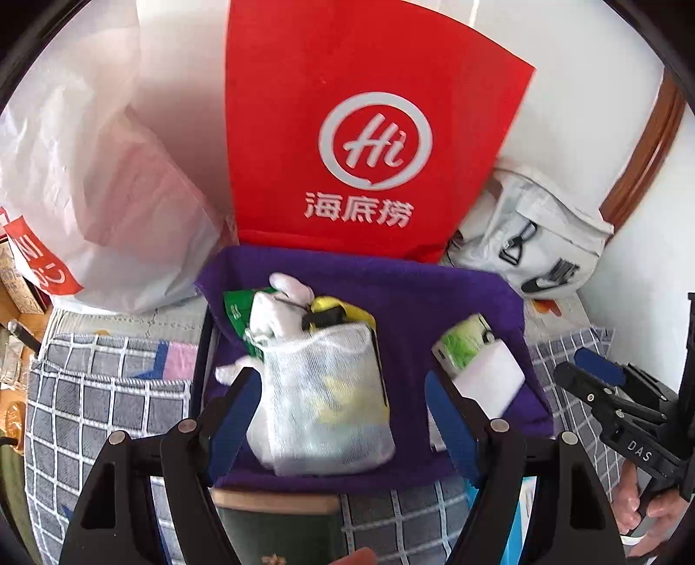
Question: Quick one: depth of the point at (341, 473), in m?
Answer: Approximately 0.166 m.

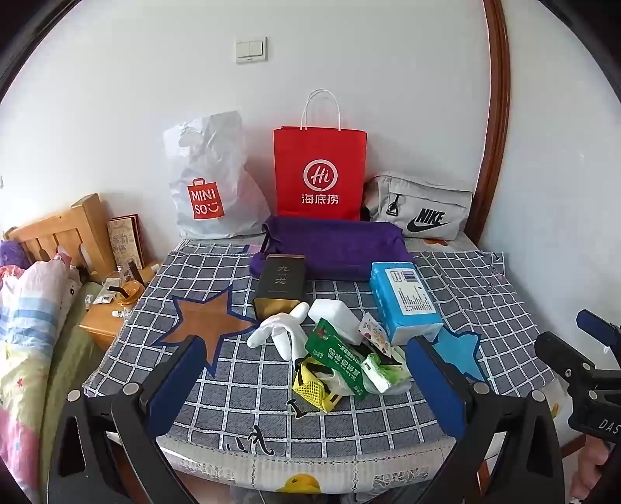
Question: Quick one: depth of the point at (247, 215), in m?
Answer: Approximately 0.570 m.

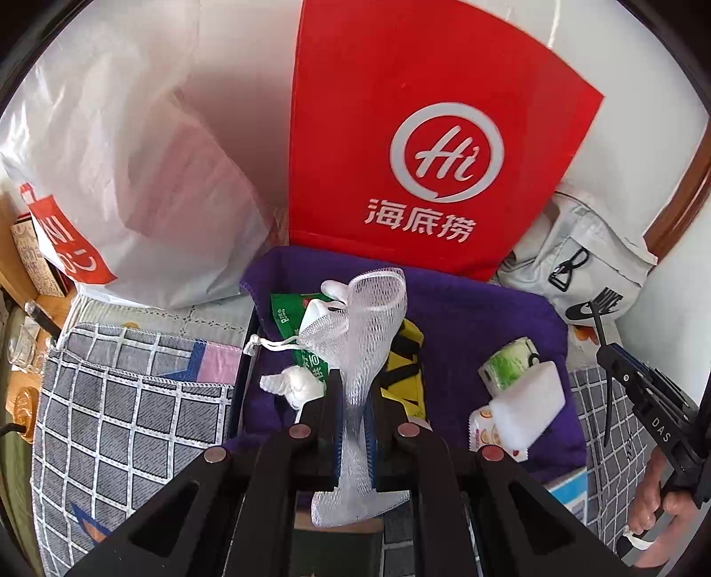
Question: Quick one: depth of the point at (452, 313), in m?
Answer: Approximately 0.274 m.

